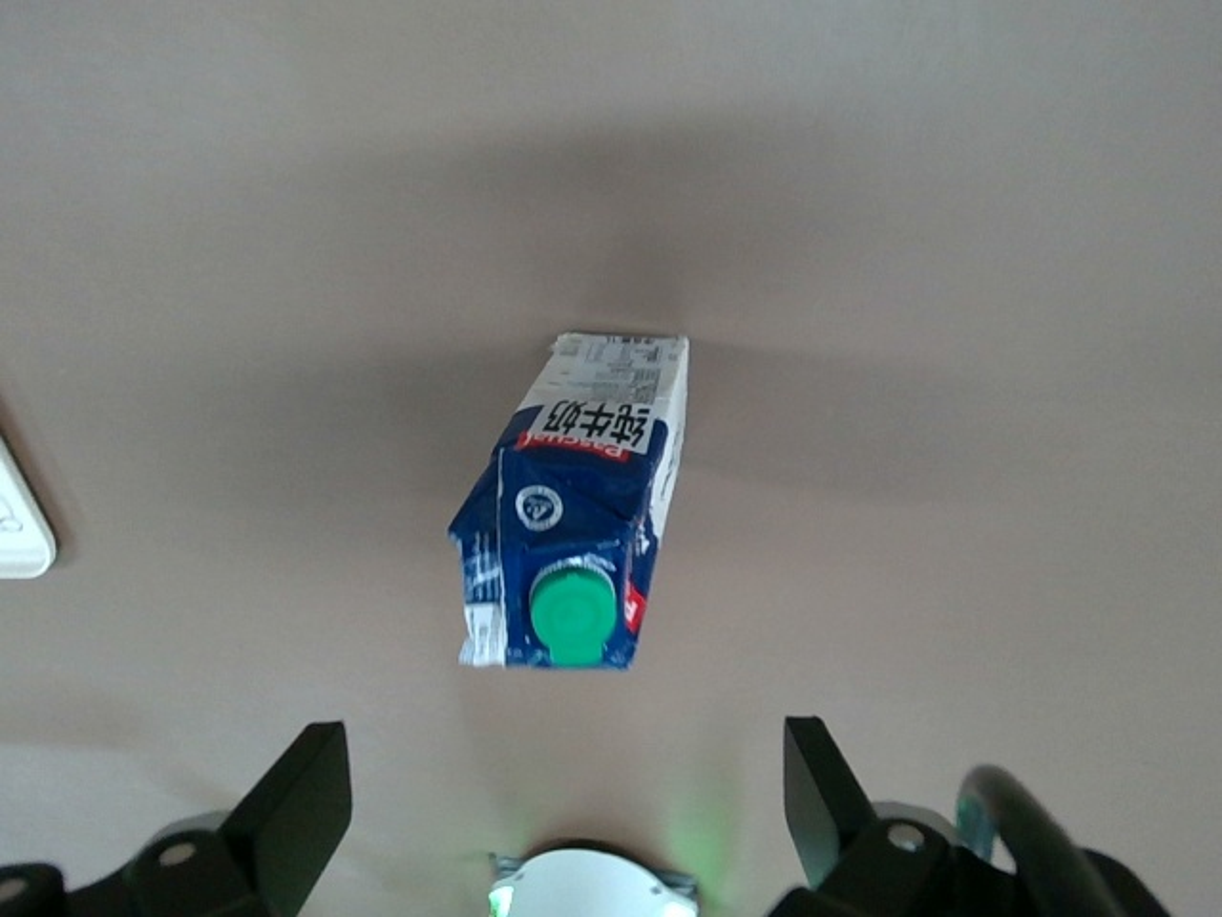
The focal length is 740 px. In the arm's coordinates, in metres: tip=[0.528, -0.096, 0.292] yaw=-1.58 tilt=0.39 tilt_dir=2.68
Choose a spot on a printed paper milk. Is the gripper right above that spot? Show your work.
Printed paper milk: pixel (569, 501)
Spot straight below the gripper: (655, 425)
Gap right in the image ≈ -0.025 m
Gap up in the image ≈ -0.008 m
Image right, in the arm's axes = (cos(yaw), sin(yaw)) = (cos(-1.58), sin(-1.58)) = (-0.009, -1.000)
Image up, in the arm's axes = (-sin(yaw), cos(yaw)) = (1.000, -0.009)
Move = gap right × image right + gap up × image up = -0.025 × (-0.009, -1.000) + (-0.008) × (1.000, -0.009) = (-0.008, 0.025) m
Goal = tip + move = (0.528, -0.096) + (-0.008, 0.025) = (0.520, -0.071) m
Distance to move = √((-0.008)² + 0.025²) = 0.026 m
Lined up (within 0.02 m)? 0.026 ≥ 0.02, so no
